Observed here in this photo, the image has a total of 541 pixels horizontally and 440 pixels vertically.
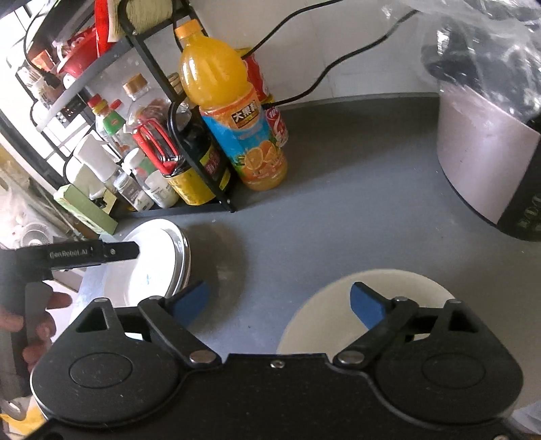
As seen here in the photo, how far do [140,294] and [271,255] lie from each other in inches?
9.76

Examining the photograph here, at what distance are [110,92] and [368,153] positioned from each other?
59.4cm

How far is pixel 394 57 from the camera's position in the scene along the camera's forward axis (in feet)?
1.11

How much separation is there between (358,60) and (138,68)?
1.454ft

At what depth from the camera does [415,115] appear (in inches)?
15.64

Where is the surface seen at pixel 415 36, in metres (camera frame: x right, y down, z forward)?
(0.233, -0.309, 0.289)

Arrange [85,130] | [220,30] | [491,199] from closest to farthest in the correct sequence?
1. [491,199]
2. [220,30]
3. [85,130]

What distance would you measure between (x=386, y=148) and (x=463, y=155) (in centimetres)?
16.7

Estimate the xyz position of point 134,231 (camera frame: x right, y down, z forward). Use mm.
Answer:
(-268, 21, 421)

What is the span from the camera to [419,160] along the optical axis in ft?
1.17

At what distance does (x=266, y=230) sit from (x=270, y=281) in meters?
0.08

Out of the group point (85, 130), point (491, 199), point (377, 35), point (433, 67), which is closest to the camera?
point (433, 67)

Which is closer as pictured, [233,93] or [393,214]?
[233,93]

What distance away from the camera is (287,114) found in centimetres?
47.6

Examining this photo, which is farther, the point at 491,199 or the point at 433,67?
the point at 491,199

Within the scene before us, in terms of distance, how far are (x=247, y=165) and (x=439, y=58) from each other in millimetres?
300

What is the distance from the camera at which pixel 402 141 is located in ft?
1.26

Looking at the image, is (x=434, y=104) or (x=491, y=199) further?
(x=434, y=104)

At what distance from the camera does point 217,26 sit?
332 mm

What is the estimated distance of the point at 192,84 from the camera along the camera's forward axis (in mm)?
263

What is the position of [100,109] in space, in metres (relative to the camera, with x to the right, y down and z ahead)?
(-0.322, -0.203, 0.345)

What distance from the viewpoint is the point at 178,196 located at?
0.48m

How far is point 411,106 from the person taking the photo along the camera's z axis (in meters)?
0.39
